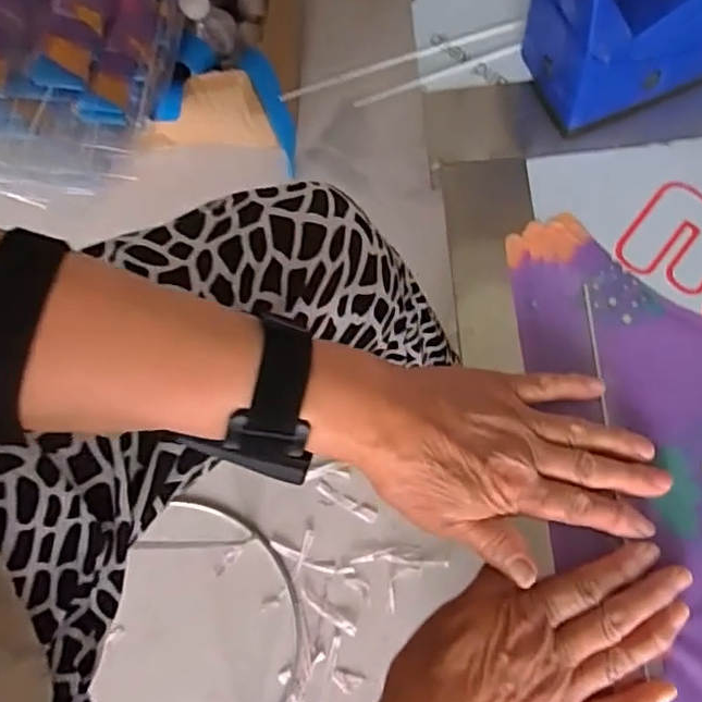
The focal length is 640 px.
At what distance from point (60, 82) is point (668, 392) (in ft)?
2.058

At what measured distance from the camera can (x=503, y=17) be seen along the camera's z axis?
0.434m

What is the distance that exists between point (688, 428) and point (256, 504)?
598 millimetres

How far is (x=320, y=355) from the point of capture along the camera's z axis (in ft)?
0.998

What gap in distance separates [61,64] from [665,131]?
1.862 feet

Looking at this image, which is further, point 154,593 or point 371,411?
point 154,593

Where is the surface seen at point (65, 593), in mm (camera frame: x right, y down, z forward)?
(-147, 131, 372)

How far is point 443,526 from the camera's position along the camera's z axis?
12.42 inches

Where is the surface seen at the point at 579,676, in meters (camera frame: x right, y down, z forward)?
(0.114, 0.162, 0.295)

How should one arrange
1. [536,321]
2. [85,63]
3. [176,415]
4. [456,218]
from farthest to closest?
[85,63]
[456,218]
[536,321]
[176,415]

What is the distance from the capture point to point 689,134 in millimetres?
387

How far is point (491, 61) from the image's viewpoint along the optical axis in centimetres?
42.8

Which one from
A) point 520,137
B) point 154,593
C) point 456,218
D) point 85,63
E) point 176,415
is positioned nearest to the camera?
point 176,415

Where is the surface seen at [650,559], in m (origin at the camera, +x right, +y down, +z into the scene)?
(0.159, 0.111, 0.310)

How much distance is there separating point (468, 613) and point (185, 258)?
0.802ft

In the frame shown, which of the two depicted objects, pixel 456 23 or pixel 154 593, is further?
pixel 154 593

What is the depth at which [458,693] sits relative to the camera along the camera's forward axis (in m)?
0.280

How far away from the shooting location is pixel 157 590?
0.817 m

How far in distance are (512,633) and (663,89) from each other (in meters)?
0.341

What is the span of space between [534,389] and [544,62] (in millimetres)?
210

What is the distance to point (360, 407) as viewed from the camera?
0.301 metres

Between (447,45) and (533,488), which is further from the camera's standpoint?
(447,45)

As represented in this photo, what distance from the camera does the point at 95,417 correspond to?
0.283m
